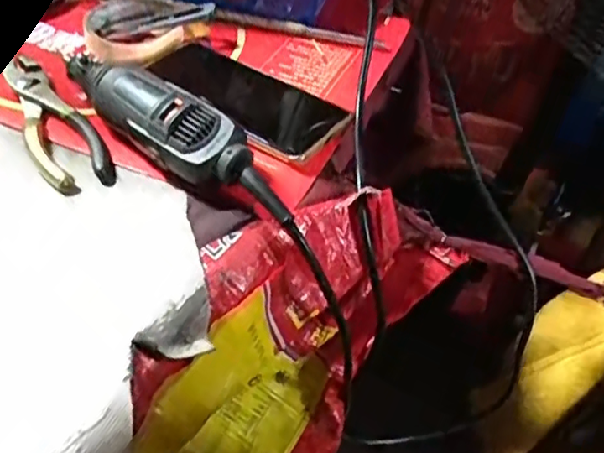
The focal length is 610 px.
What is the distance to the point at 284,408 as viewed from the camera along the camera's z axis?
49.7 centimetres

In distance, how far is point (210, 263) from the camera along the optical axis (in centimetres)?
36.3

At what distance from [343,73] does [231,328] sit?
22.8 centimetres

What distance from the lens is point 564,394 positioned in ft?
2.168

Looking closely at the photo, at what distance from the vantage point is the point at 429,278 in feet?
1.571

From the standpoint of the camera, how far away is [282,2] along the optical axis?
54.6 centimetres

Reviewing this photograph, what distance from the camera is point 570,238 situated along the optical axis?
984mm

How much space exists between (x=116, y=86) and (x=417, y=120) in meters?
0.416

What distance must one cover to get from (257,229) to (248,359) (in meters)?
0.082

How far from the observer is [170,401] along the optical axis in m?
0.336

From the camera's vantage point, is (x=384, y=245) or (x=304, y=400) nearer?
(x=384, y=245)

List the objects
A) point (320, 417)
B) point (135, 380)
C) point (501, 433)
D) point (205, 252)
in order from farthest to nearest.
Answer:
point (501, 433)
point (320, 417)
point (205, 252)
point (135, 380)

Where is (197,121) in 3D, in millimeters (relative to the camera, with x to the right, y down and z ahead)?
(-66, -66, 386)

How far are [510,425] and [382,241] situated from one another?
38.3 centimetres

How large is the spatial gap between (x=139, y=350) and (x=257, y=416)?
0.664 ft

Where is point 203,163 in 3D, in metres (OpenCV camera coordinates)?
(-0.061, -0.039, 0.378)

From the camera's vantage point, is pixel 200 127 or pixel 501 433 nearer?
pixel 200 127

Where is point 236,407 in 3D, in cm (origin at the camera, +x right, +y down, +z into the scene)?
(-5.2, 14.4, 48.7)

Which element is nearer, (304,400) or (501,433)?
(304,400)

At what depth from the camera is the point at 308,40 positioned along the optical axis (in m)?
0.551

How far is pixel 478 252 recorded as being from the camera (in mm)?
492

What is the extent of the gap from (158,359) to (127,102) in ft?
0.574

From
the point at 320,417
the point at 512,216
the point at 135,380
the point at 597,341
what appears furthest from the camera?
the point at 512,216
